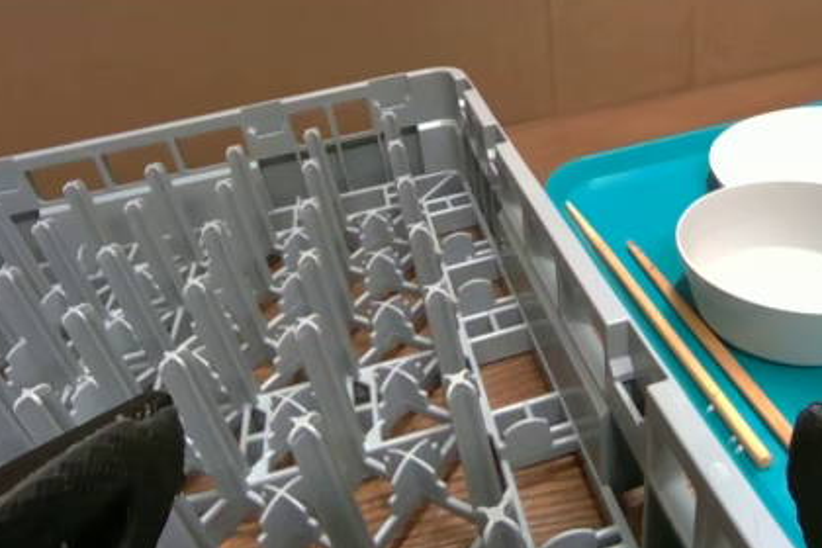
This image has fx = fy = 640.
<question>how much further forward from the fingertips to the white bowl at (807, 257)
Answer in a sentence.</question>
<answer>I'd say 9.6 inches.</answer>
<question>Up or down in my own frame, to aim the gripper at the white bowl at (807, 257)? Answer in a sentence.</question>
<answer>It's down in the gripper's frame.</answer>
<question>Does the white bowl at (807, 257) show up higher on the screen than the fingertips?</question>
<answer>Yes.</answer>
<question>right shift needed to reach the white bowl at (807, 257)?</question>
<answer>Yes</answer>
